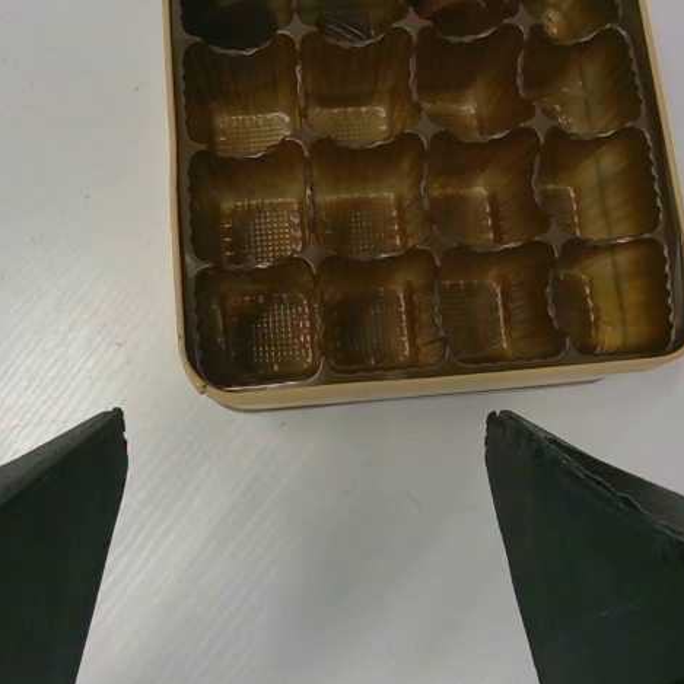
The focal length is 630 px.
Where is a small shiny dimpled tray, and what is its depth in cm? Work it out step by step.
Position in the image: (430, 229)
Edge pixels: (176, 205), (677, 188)
Size in pixels = √((677 − 176)² + (205 − 188)²) = 501 px
Real size ≈ 18.0 cm
Distance = focal length × real size ÷ size in pixels = 630 × 18.0 ÷ 501 = 22.6 cm
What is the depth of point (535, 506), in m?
0.115
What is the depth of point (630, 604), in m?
0.082
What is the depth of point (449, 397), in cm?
26.8
